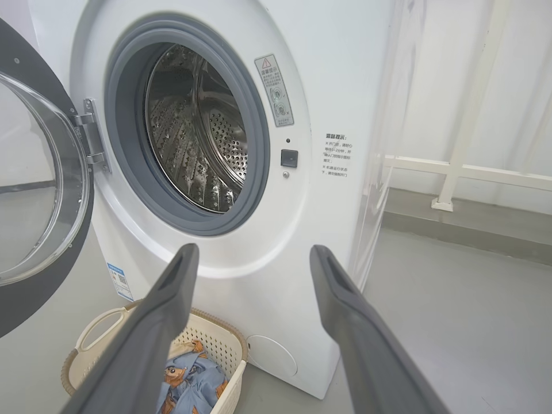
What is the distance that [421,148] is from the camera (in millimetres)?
1215

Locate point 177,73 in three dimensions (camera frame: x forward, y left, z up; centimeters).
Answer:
(70.7, 24.7, 33.3)

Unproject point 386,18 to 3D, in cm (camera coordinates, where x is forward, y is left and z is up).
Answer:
(26.5, -9.5, 16.4)

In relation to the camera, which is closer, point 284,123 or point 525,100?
point 284,123

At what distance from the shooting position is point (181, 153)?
0.78 m

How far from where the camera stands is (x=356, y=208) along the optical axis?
0.34 meters

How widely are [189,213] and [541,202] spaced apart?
1339 millimetres

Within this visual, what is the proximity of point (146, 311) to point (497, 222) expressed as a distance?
1304 mm

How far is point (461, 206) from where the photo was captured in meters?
1.20

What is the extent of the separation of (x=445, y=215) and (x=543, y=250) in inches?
11.89

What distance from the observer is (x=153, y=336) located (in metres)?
0.07

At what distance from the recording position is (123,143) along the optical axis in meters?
0.52

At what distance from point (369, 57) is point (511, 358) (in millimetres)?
744

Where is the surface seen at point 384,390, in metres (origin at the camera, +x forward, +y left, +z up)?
(0.058, -0.023, -0.038)

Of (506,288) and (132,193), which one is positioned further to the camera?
(506,288)

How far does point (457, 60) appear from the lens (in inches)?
42.34

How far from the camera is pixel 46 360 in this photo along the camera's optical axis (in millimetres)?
564

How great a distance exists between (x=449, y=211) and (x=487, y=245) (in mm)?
178

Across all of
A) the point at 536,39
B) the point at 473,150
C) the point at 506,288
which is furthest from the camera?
the point at 473,150

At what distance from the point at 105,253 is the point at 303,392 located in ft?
1.85

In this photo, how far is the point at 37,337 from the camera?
0.61 metres

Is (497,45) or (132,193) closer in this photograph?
(132,193)

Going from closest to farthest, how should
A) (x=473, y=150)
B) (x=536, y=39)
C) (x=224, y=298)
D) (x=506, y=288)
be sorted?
(x=224, y=298), (x=506, y=288), (x=536, y=39), (x=473, y=150)
